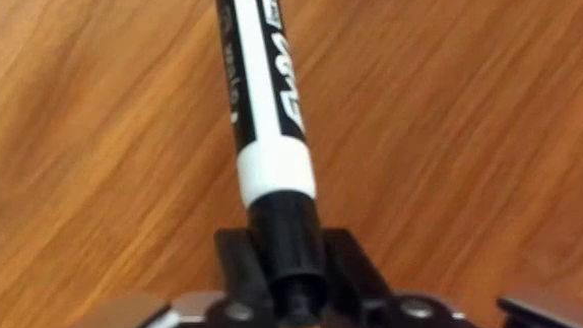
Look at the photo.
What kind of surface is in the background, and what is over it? A brown wood-grain surface is in the background, with a marker and the gripper's fingers over it.
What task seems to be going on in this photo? Gripping a marker
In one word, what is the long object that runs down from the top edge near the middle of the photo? Marker
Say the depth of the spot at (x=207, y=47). 27.5 centimeters
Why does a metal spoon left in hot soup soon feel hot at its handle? Metal is a good conductor, so heat travels along the spoon from the soup to the handle.
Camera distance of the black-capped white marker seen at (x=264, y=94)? 17.4 centimeters
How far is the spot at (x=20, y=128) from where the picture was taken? 26.1 centimeters
